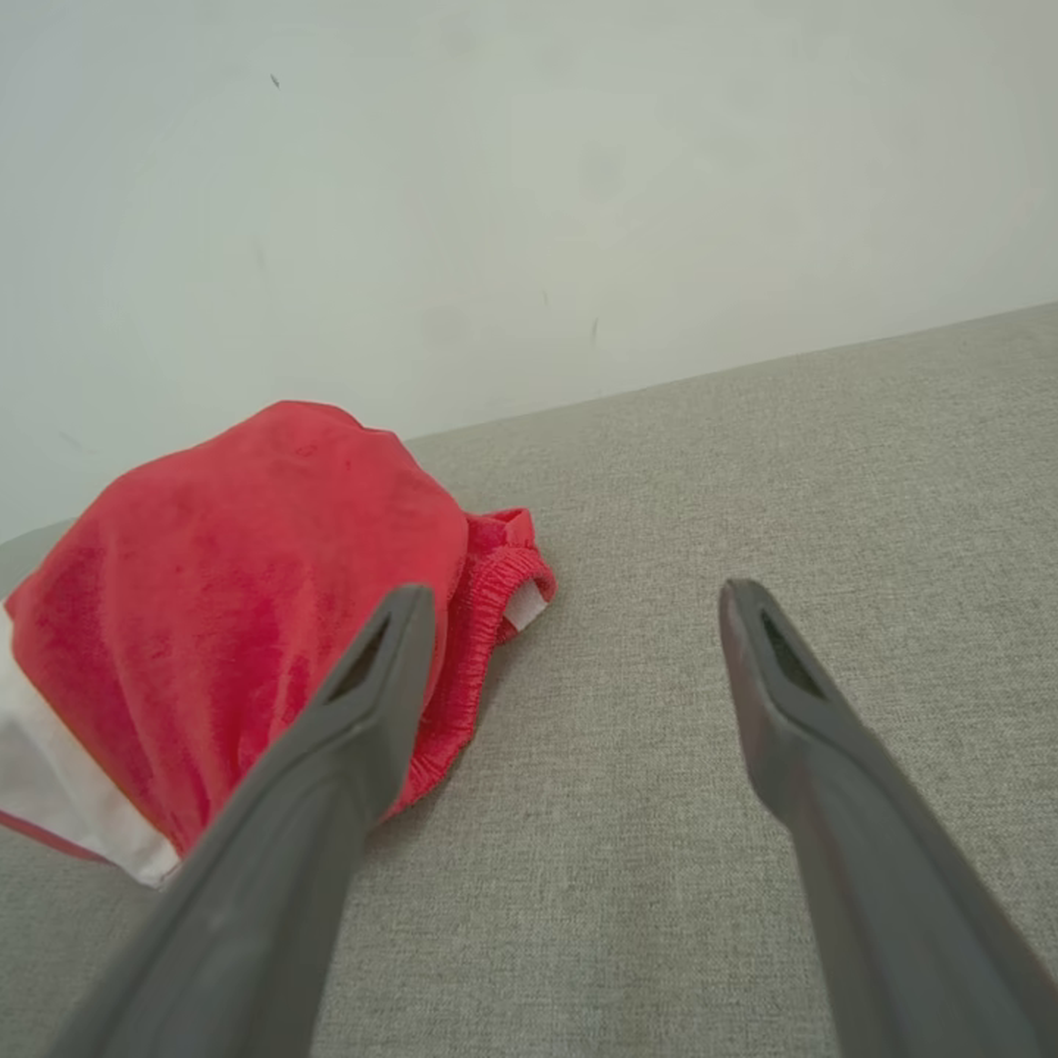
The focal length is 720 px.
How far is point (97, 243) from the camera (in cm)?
61.3
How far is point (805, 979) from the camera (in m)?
0.166
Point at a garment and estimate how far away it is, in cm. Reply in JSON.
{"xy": [125, 685], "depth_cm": 19.6}
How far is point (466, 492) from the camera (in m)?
0.387
